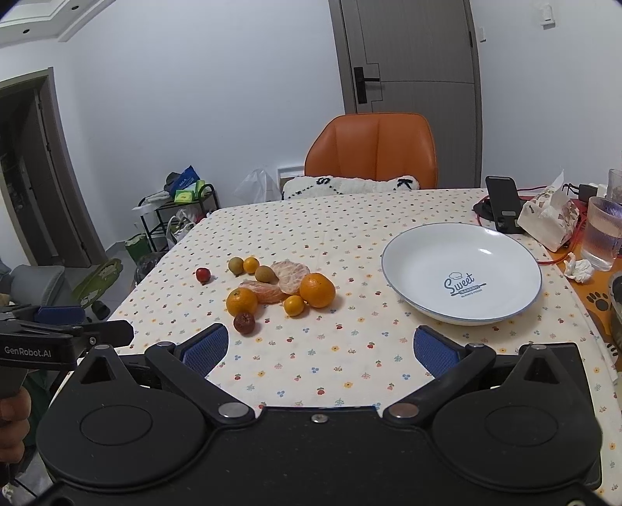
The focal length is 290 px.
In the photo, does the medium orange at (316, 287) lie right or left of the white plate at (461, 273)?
left
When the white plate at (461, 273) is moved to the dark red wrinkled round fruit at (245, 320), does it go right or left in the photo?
left
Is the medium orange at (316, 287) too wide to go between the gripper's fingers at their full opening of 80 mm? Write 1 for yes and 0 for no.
0
